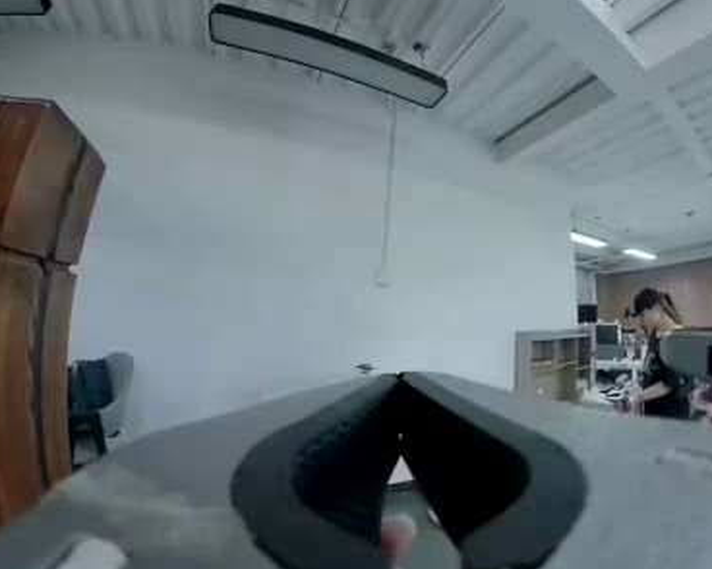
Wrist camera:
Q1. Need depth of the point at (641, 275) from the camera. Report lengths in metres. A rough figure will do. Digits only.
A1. 4.21

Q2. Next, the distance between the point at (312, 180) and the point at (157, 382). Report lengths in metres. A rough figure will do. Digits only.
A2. 1.29

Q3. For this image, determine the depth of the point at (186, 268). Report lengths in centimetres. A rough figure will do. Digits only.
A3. 134

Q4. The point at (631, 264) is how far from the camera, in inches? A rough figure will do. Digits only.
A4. 168

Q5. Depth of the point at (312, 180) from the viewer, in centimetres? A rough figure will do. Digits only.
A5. 155

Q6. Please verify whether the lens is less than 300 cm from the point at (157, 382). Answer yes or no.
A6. yes

